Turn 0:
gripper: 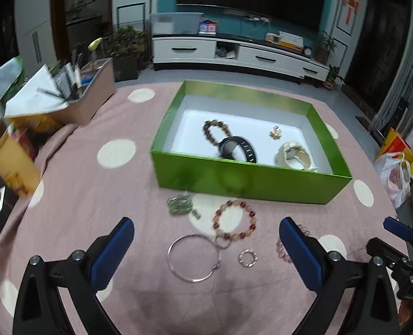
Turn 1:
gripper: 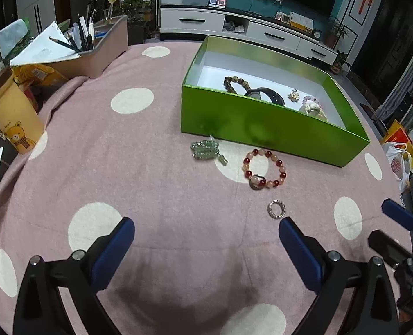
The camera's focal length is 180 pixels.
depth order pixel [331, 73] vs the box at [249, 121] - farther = pixel [331, 73]
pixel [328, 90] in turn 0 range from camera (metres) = 1.89
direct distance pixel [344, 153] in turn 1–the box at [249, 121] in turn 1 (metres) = 0.16
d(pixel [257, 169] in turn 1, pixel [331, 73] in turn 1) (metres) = 2.60
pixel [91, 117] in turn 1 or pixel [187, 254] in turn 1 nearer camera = pixel [187, 254] in turn 1
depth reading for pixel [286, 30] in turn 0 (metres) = 1.48
